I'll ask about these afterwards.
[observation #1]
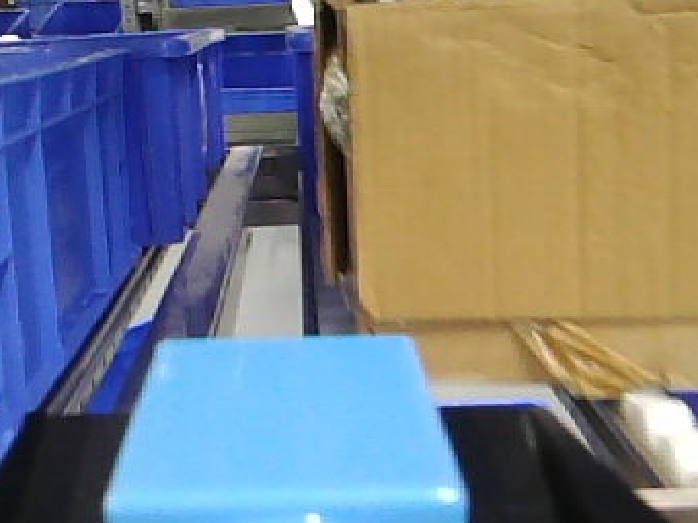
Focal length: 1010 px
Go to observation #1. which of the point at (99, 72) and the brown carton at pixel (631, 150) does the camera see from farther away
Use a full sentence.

In terms of distance to the camera, between the point at (99, 72) and the brown carton at pixel (631, 150) the larger belongs to the point at (99, 72).

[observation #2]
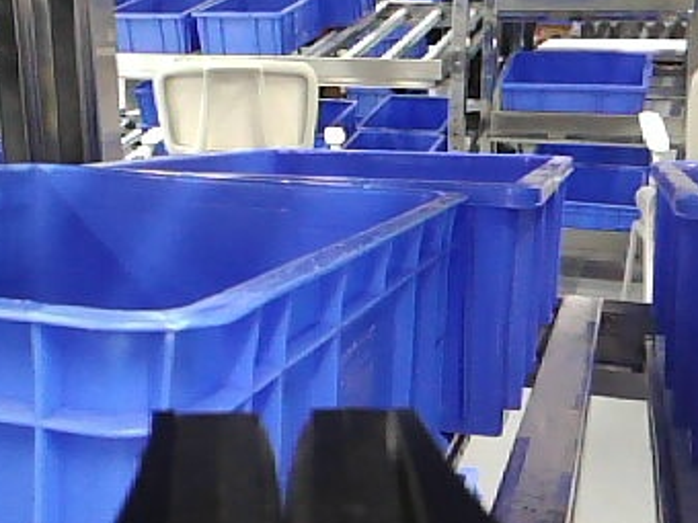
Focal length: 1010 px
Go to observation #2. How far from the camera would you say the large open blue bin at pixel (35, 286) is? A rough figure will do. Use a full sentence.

The range from the camera to the large open blue bin at pixel (35, 286) is 70 centimetres.

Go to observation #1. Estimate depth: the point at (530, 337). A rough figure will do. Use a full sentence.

The distance between the lens and the point at (530, 337) is 49 centimetres.

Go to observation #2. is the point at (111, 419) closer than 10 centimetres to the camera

no

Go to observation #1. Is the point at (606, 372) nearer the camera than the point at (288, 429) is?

no

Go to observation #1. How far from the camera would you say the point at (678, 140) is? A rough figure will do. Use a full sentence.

The point at (678, 140) appears at a camera distance of 46 centimetres.

